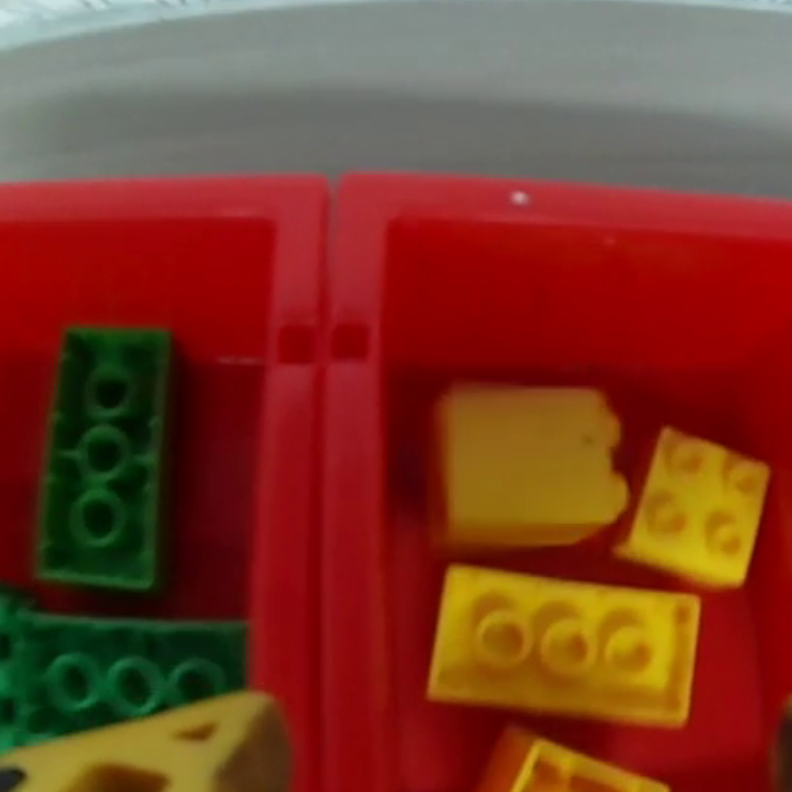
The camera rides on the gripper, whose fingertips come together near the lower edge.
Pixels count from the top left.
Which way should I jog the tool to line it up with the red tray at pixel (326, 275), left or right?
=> left
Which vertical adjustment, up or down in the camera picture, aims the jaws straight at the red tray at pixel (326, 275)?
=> up
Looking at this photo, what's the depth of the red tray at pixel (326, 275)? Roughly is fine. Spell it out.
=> fourteen centimetres
